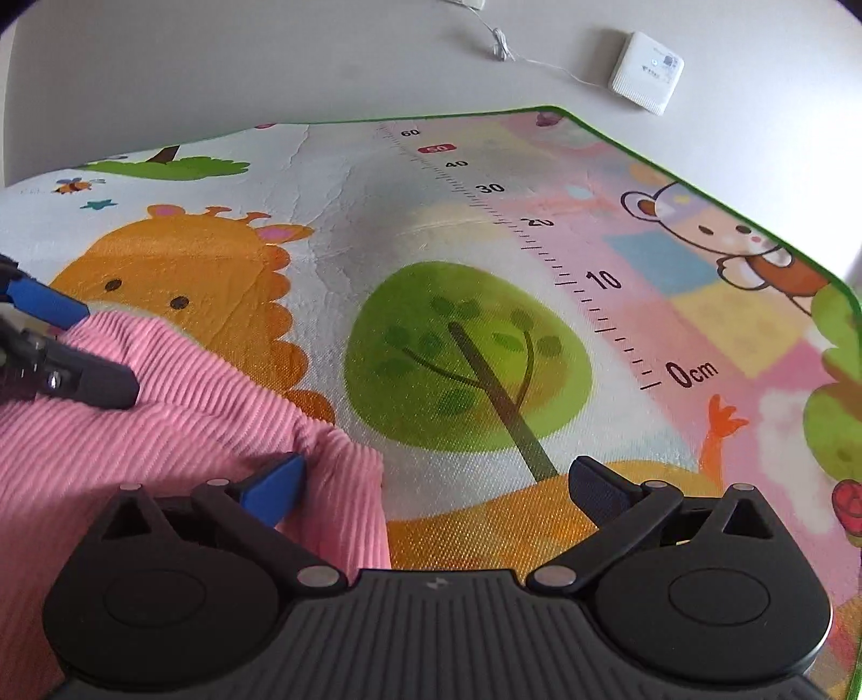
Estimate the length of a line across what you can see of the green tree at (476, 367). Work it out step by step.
Actual size ~ 13.6 cm
Opposite edges: (353, 327), (583, 403)
Apparent size = sqrt((583 - 353)**2 + (403 - 327)**2) = 242 px
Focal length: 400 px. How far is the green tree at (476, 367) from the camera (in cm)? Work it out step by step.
Distance from the camera = focal length * actual size / apparent size = 400 * 13.6 / 242 = 22.5 cm
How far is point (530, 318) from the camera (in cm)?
24.1
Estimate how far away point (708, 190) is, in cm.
70.7
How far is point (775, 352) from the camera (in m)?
0.225
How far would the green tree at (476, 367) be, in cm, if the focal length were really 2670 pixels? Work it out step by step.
Distance from the camera = focal length * actual size / apparent size = 2670 * 13.6 / 242 = 150.0 cm
